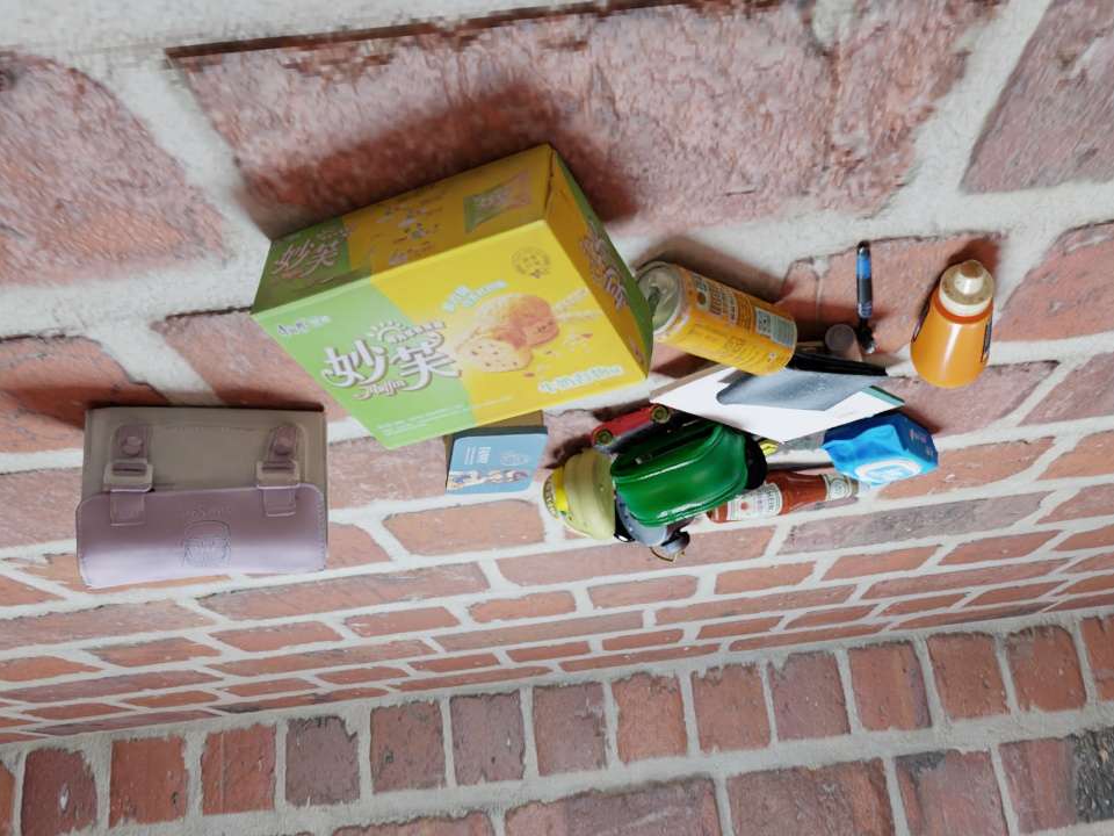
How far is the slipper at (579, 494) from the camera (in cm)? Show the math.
Opposite edges: (592, 448), (592, 539)
Actual size across the view ≈ 10.2 cm
Size in the image = 539 − 448 = 91 px
Focal length ≈ 1060 px
Distance from the camera = focal length × actual size / size in the image = 1060 × 10.2 / 91 = 118.8 cm
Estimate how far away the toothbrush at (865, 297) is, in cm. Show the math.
Opposite edges: (862, 241), (866, 353)
Actual size across the view ≈ 9.2 cm
Size in the image = √((866 − 862)² + (353 − 241)²) = 112 px
Distance from the camera = focal length × actual size / size in the image = 1060 × 9.2 / 112 = 87.1 cm
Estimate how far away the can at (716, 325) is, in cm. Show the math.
Opposite edges: (636, 280), (796, 336)
Actual size across the view ≈ 13.1 cm
Size in the image = √((796 − 636)² + (336 − 280)²) = 170 px
Distance from the camera = focal length × actual size / size in the image = 1060 × 13.1 / 170 = 81.7 cm
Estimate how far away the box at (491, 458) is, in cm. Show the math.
Opposite edges: (447, 439), (548, 439)
Actual size across the view ≈ 9.5 cm
Size in the image = 548 − 447 = 101 px
Distance from the camera = focal length × actual size / size in the image = 1060 × 9.5 / 101 = 99.7 cm
